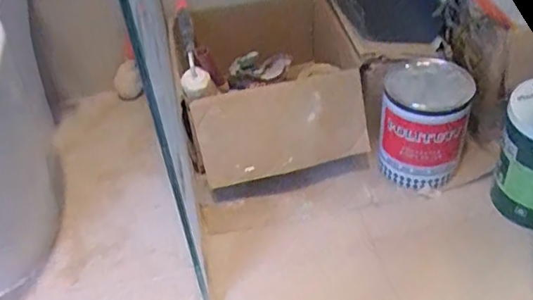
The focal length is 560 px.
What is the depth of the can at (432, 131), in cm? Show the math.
Endpoints: (426, 58), (426, 188)
Actual span ≈ 25.1 cm
Span in pixels = 188 - 58 = 130 px
Depth = focal length · actual span / span in pixels = 560 · 25.1 / 130 = 108.1 cm
